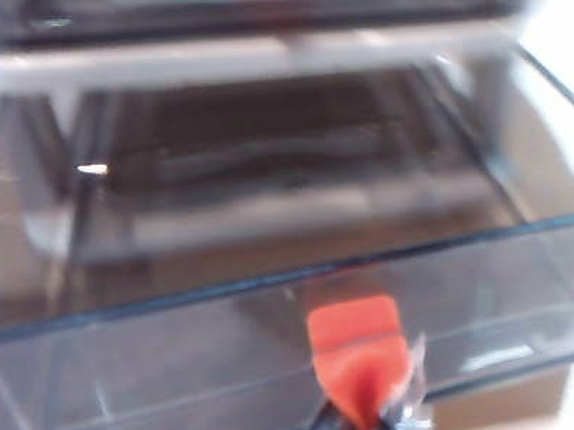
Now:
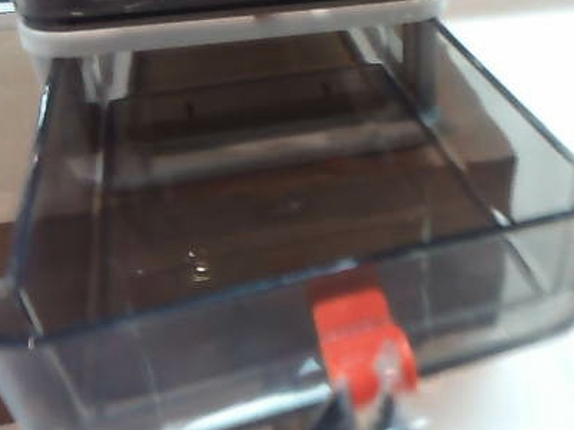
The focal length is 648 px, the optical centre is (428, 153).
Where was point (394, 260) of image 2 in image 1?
moved
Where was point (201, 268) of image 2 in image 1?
hidden
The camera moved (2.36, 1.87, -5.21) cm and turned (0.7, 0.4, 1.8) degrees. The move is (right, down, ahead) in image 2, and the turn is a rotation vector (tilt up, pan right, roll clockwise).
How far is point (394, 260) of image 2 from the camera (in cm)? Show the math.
Match in image 1: it moved, so can't triangulate
Estimated depth ~ 12.5 cm
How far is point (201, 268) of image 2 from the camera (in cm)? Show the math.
Match in image 1: hidden, so can't triangulate
Estimated depth ~ 22.4 cm
